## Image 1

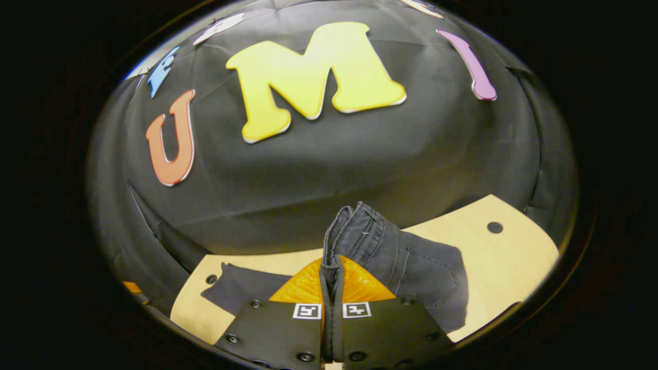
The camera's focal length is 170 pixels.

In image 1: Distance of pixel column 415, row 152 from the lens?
Approx. 33.5 cm.
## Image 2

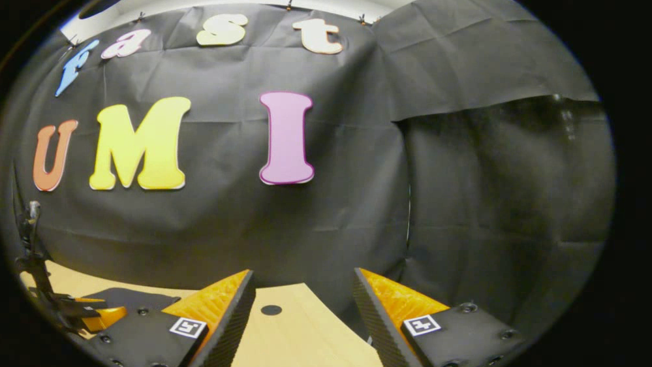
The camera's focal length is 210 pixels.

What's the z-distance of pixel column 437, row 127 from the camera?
Approx. 65.3 cm.
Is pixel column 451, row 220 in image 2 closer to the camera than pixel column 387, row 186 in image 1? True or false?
False.
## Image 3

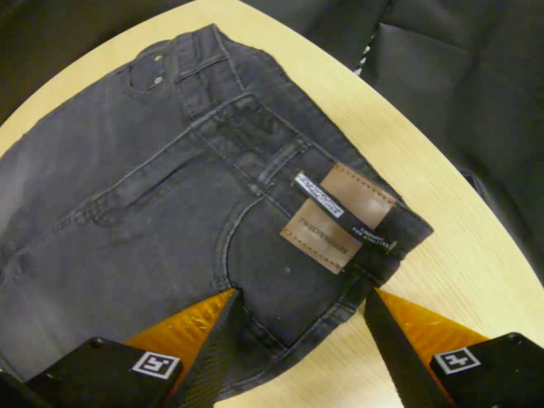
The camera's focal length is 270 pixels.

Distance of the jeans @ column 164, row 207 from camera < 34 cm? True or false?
True.
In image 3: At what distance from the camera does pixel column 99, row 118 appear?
Approx. 19.4 cm.
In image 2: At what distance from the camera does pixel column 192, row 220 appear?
Approx. 49.2 cm.
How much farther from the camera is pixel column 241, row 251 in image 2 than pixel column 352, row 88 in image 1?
28.4 cm.
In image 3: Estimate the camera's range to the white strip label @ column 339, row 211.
Approx. 13.9 cm.
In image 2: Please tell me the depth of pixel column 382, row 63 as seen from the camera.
Approx. 76.7 cm.
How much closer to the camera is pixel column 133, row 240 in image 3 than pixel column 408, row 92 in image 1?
12.9 cm.
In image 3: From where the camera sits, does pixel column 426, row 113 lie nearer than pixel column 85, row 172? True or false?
False.
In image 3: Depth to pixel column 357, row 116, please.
Approx. 16.7 cm.
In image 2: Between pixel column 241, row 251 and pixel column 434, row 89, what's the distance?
Approx. 89.8 cm.
